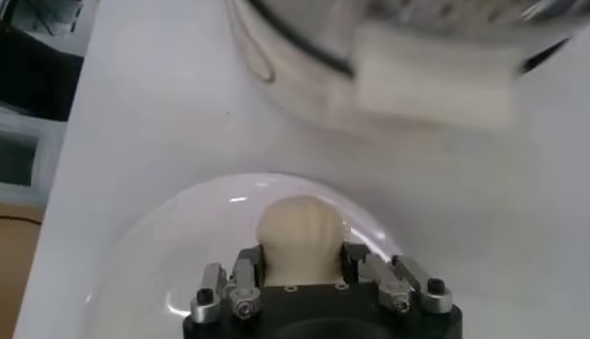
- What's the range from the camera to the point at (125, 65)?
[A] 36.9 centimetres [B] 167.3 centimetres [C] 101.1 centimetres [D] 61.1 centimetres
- A
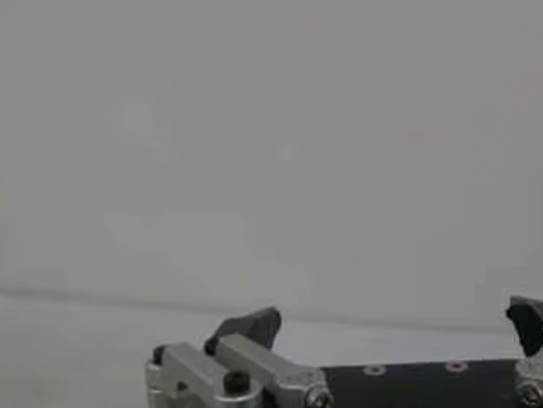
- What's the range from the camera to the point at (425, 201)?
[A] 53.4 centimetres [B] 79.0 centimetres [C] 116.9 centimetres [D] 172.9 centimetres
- A
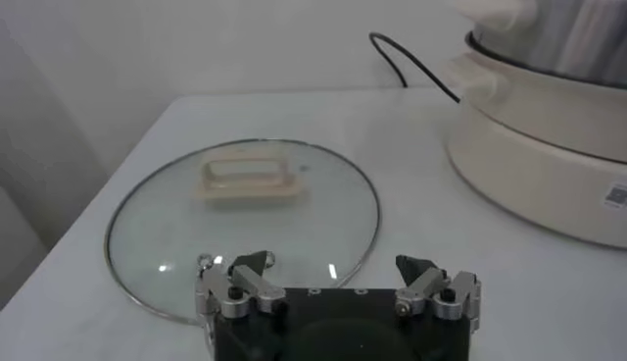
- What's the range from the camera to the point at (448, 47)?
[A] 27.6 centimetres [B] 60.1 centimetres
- B
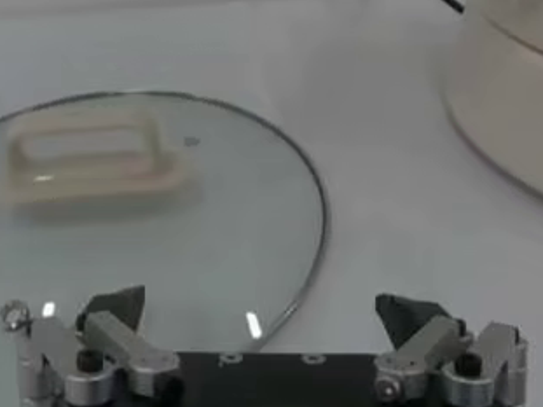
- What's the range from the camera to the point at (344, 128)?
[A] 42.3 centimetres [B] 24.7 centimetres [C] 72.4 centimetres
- A
